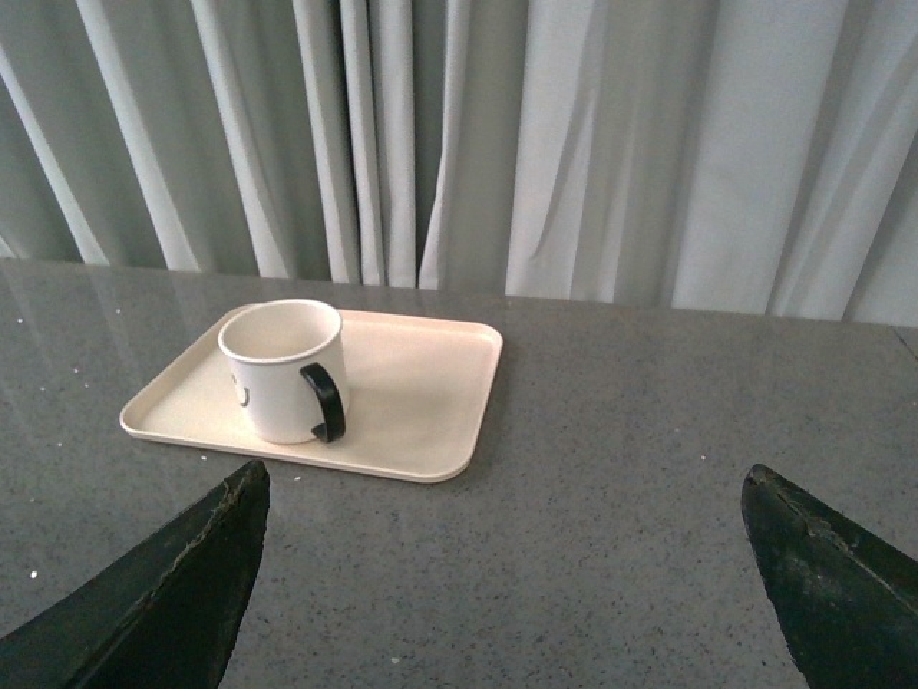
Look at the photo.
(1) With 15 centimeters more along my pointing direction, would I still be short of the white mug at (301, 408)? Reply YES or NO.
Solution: YES
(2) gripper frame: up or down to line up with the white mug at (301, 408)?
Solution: Down
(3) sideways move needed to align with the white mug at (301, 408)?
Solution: Left 5.1 inches
